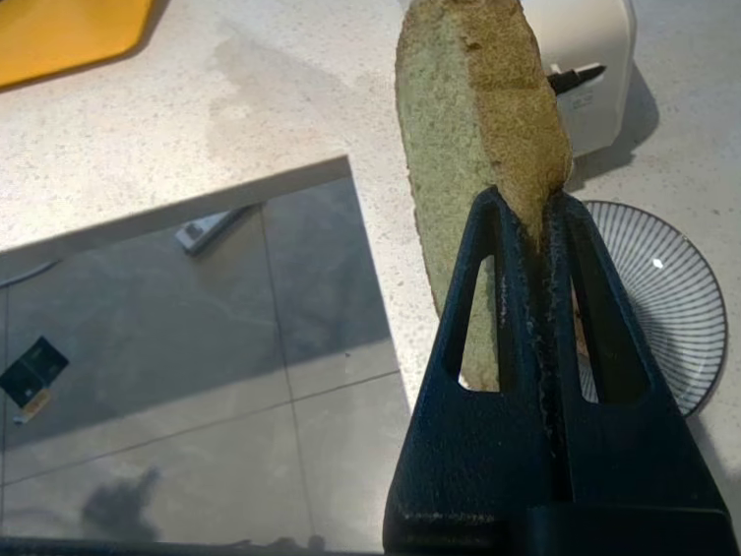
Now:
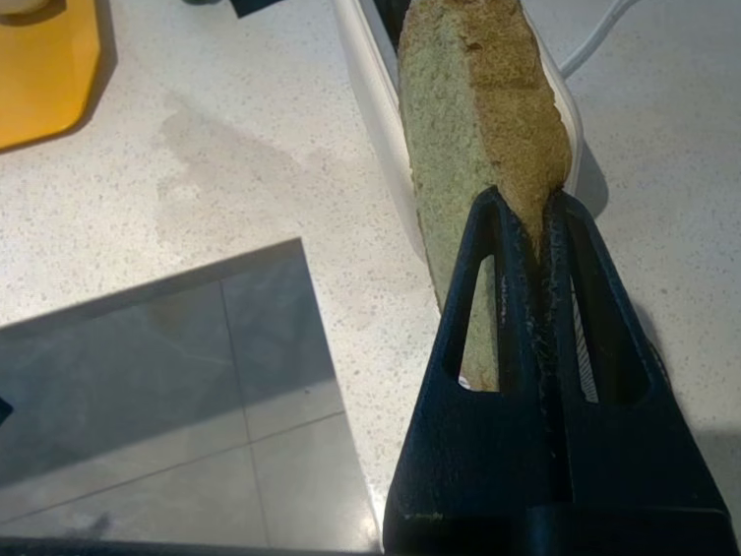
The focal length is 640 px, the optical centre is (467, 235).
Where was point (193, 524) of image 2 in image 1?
[235, 477]
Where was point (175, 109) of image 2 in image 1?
[228, 35]
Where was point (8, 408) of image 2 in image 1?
[64, 361]
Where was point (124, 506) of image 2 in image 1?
[171, 458]
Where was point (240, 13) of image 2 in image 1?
out of view
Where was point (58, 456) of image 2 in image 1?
[109, 407]
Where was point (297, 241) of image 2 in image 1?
[344, 158]
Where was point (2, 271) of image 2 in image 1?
[62, 183]
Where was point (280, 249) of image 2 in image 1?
[327, 167]
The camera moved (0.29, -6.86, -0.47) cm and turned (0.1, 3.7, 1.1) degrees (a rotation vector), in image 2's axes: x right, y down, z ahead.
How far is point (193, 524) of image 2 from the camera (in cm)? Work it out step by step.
In image 1: (235, 477)
Lens distortion: small
With the camera's turn undone = (235, 477) rotated by (-0.1, -3.7, -1.1) degrees = (192, 489)
Shift in y = 489 − 524 = -35 px
Pixels from centre = 489 − 235 = 254 px
Depth = (focal length × move down − pixels from centre × move ahead) ÷ shift = (640 × (-6.86) − 254 × (-0.47)) ÷ (-35) = (-4390.4 − (-119.38)) ÷ (-35) = -4271.02 ÷ (-35) = 122.0 cm
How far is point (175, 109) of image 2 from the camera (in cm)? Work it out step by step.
In image 1: (228, 35)
Lens distortion: small
With the camera's turn undone = (228, 35) rotated by (-0.1, -3.7, -1.1) degrees = (176, 36)
Shift in y = 36 − 109 = -73 px
Pixels from centre = 36 − 235 = -199 px
Depth = (focal length × move down − pixels from centre × move ahead) ÷ shift = (640 × (-6.86) − (-199) × (-0.47)) ÷ (-73) = (-4390.4 − 93.53) ÷ (-73) = -4483.93 ÷ (-73) = 61.4 cm
